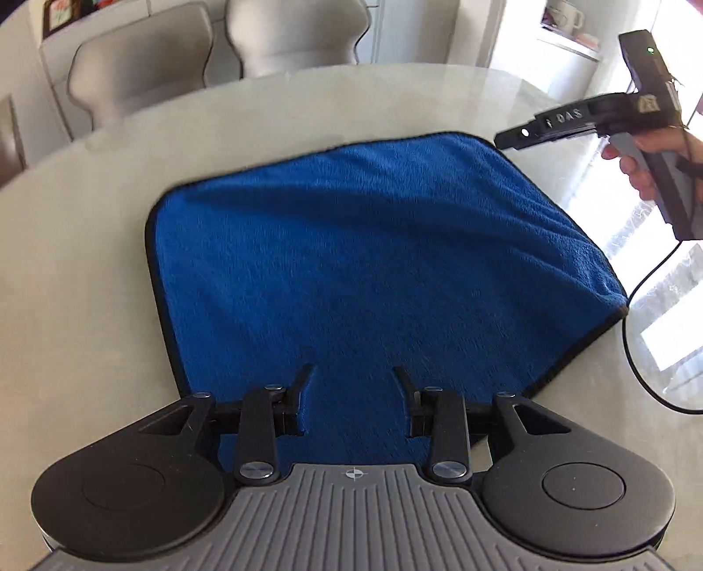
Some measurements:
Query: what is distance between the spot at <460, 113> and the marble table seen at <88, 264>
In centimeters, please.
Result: That's roughly 45.8 cm.
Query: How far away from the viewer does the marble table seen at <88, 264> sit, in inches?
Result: About 8.3 in.
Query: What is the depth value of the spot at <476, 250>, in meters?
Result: Roughly 0.233 m.
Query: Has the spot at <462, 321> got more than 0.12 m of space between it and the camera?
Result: yes
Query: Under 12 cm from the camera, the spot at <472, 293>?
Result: no
